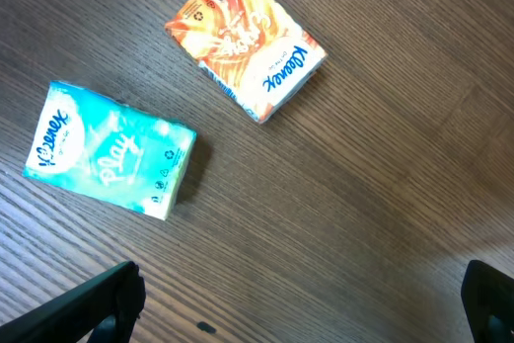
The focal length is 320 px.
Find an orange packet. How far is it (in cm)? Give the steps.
Pixel: (234, 28)
Opposite edges: (210, 76), (281, 7)
Apparent span = √((281 − 210)² + (76 − 7)²) = 99 px
Physical span ≈ 5.2 cm
Depth = focal length × physical span / apparent span = 320 × 5.2 / 99 = 16.8 cm
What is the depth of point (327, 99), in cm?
20.4
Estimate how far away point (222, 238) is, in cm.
20.5
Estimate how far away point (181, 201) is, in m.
0.198
